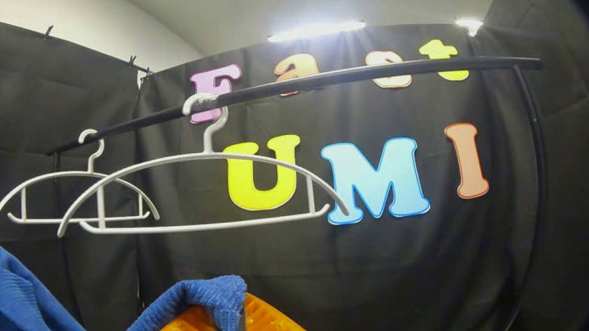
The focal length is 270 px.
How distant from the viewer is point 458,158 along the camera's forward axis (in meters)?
0.780

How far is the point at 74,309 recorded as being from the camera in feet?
1.820

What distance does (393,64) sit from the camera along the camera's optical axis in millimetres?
267

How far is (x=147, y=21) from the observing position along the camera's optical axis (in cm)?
206.1

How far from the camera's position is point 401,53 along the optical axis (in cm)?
100.1

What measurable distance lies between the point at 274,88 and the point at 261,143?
2.387 ft

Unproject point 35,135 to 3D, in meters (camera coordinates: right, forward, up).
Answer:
(-0.949, 0.636, 0.144)

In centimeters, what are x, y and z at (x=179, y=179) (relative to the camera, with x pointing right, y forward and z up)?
(-47.7, 104.0, -6.5)

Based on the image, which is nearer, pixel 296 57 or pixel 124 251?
pixel 124 251

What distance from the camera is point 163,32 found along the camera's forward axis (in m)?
2.326

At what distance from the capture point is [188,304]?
0.349ft

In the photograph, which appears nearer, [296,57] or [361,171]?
[361,171]

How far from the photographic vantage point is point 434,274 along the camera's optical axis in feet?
2.322

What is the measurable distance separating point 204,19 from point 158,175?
2180mm

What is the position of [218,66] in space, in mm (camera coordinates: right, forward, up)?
(-357, 1218, 571)

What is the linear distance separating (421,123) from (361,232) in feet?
1.548

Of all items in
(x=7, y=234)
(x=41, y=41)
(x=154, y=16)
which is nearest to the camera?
(x=7, y=234)

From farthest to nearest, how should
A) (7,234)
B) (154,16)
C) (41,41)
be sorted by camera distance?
(154,16) → (41,41) → (7,234)

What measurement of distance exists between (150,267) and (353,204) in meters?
0.841

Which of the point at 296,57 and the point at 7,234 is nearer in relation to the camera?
the point at 7,234

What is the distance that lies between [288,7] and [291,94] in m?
1.911

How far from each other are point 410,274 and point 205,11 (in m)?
2.811

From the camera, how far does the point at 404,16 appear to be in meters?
2.427
